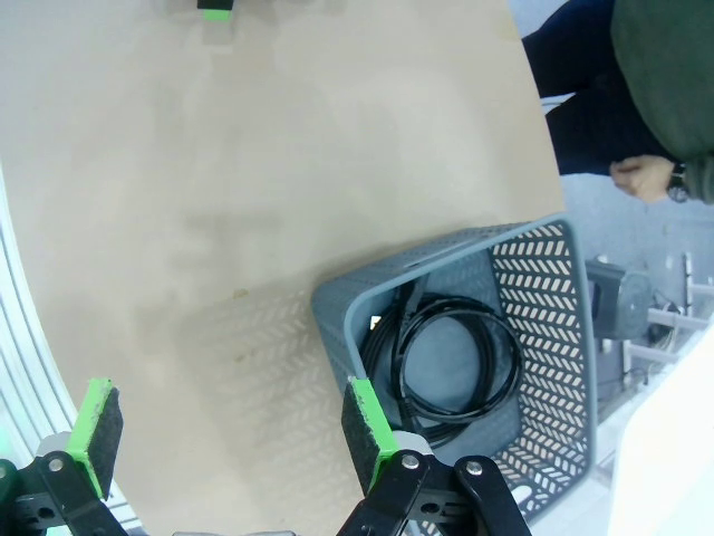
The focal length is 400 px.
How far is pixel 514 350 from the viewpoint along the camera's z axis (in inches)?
16.86

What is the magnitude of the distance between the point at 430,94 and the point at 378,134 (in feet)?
0.257

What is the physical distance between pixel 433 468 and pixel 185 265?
0.293 meters

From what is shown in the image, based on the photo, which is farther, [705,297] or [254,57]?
[705,297]

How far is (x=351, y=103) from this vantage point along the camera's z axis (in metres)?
0.364

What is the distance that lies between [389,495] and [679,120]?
652 millimetres

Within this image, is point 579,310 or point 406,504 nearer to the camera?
point 406,504

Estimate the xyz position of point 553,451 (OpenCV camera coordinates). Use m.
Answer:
(0.238, 0.213, 0.417)

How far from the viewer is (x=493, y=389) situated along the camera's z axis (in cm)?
45.0

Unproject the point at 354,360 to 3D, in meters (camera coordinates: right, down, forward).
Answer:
(-0.002, 0.054, 0.255)

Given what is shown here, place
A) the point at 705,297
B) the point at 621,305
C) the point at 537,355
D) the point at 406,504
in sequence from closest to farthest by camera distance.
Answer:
the point at 406,504 < the point at 537,355 < the point at 621,305 < the point at 705,297

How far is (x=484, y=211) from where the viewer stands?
42.5 centimetres

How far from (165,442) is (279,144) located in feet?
0.979

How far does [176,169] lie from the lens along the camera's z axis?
0.318m

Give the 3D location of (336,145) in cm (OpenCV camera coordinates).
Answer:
(-1.9, -12.1, 36.3)

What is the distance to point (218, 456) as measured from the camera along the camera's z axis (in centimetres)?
35.0

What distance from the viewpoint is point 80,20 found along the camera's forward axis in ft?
0.869

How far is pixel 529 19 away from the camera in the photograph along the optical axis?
135.6 centimetres

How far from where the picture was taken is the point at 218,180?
331 mm

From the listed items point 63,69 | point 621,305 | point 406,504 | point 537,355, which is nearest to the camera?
point 406,504

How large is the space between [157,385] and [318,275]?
181 mm

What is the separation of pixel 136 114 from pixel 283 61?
0.144 meters
